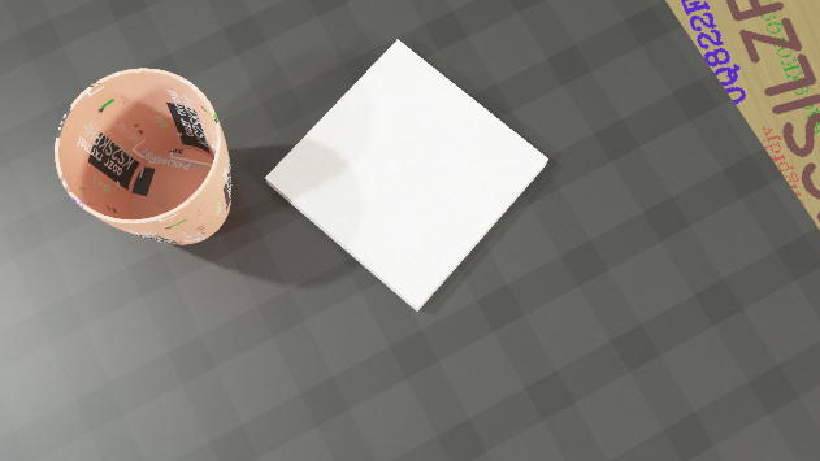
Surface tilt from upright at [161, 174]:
90 deg
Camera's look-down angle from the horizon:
75 deg
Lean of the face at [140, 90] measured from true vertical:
5 deg
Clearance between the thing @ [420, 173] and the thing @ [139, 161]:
1.2cm
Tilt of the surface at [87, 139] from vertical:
6 deg
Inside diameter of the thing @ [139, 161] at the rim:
4.7cm
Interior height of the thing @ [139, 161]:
5.0cm
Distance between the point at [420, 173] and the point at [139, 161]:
9.9cm
